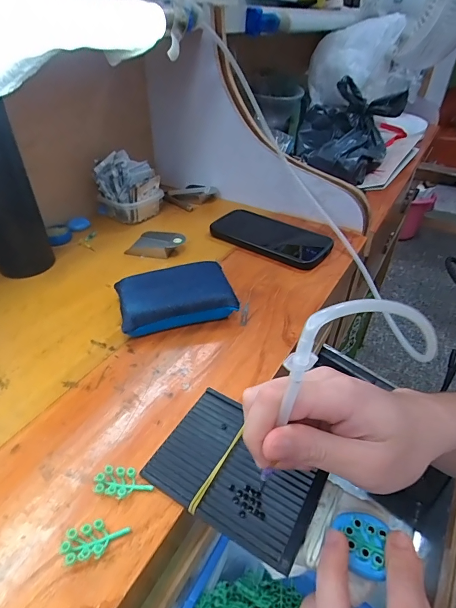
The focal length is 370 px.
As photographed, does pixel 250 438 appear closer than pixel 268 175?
Yes

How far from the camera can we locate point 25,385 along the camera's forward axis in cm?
31.0

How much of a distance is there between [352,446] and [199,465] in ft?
0.345

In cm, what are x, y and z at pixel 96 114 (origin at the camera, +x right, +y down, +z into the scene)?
(-18.7, -27.0, 52.1)

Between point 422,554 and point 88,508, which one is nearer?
point 88,508

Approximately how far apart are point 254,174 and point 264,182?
21 millimetres

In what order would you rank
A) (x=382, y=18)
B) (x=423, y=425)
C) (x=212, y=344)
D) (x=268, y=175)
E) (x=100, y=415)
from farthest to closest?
(x=382, y=18), (x=268, y=175), (x=212, y=344), (x=100, y=415), (x=423, y=425)

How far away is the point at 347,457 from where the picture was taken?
0.645ft

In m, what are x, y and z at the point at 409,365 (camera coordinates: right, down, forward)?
(0.730, 0.247, 1.464)

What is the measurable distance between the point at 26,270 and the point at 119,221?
0.151 m

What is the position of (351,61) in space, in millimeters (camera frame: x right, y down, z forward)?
(241, -474, 713)

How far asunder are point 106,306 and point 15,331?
0.290 feet

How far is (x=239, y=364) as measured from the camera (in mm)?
326

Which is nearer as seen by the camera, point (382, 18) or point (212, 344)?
point (212, 344)

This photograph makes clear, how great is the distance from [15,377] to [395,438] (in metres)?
0.300

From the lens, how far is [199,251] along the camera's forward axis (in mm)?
490

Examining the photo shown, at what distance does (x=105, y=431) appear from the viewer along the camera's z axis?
272 millimetres

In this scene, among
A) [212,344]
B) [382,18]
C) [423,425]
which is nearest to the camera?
[423,425]

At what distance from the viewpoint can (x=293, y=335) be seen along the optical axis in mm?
355

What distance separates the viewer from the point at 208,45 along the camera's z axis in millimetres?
468

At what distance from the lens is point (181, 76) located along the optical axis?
522 millimetres

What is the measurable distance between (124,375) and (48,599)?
0.512ft

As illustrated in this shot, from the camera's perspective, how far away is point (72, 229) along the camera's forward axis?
0.520 m
